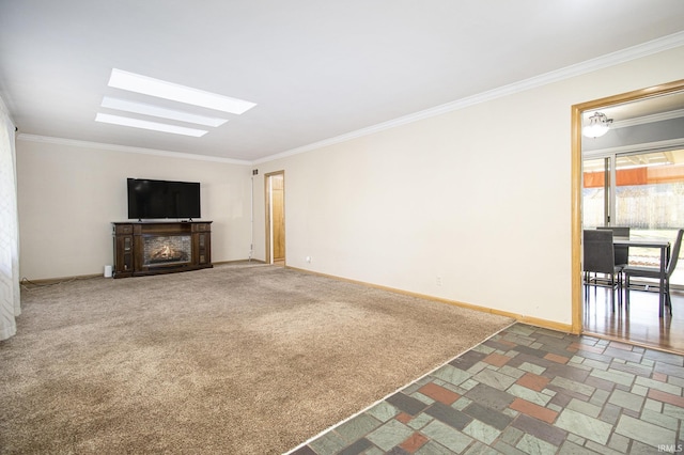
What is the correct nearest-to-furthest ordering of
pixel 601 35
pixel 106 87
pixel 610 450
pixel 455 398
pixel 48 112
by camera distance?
pixel 610 450
pixel 455 398
pixel 601 35
pixel 106 87
pixel 48 112

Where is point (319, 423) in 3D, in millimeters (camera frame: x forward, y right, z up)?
(1718, -126, -1072)

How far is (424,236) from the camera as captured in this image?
424cm

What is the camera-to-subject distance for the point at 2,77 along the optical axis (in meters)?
3.07

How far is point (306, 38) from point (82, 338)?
11.0 ft

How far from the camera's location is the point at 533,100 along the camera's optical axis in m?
3.24

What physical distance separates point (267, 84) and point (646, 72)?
134 inches

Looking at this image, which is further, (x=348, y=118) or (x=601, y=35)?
(x=348, y=118)

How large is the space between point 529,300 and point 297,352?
2.44m

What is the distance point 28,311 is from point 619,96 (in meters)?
6.69

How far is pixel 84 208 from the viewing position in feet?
19.1

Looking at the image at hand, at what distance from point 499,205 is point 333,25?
2.51 metres

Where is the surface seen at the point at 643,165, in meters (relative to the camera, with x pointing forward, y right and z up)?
(4.94, 4.74, 0.98)

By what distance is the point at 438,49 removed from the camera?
2.62 m

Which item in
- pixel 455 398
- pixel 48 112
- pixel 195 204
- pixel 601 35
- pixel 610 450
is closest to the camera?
pixel 610 450

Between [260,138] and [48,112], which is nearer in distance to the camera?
[48,112]

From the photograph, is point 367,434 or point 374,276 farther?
point 374,276

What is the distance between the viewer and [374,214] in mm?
4941

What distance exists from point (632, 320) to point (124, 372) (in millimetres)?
4763

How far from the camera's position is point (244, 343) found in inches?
111

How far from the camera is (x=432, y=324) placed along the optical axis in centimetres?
324

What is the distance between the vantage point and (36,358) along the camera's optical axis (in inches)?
99.8

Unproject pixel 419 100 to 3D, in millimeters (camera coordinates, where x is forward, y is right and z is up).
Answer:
(3797, 936, 1530)
